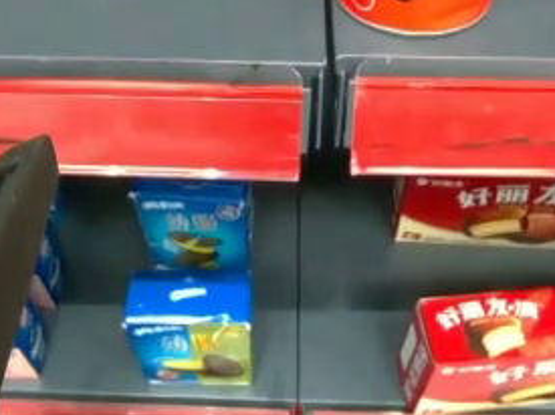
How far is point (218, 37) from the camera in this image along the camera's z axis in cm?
26.4

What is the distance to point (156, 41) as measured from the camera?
0.263m

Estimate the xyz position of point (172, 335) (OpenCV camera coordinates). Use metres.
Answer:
(-0.081, 0.099, 0.514)

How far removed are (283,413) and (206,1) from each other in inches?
16.29

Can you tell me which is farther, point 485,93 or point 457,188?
point 457,188

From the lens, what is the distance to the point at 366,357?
0.607 metres

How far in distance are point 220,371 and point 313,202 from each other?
8.59 inches

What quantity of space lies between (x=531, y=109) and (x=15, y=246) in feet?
0.699

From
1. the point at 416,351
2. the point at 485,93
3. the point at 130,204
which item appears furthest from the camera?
the point at 130,204

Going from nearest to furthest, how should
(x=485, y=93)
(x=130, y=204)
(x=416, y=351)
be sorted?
1. (x=485, y=93)
2. (x=416, y=351)
3. (x=130, y=204)

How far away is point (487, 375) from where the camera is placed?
0.520m

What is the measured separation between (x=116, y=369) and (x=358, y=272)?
246mm

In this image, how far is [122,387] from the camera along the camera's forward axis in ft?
1.930

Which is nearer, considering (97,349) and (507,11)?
(507,11)

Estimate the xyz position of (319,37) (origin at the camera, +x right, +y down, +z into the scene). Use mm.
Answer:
(17, -69, 263)

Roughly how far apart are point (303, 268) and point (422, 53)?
423 millimetres

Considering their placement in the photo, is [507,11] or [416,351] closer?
[507,11]

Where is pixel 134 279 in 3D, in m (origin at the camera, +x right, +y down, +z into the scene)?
(-0.110, 0.055, 0.509)

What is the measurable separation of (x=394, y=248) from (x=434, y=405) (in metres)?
0.169

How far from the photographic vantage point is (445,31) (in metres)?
0.259

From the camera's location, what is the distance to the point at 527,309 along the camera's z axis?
521 millimetres

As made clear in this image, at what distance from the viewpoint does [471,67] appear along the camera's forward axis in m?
0.255

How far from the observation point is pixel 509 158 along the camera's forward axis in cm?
26.6
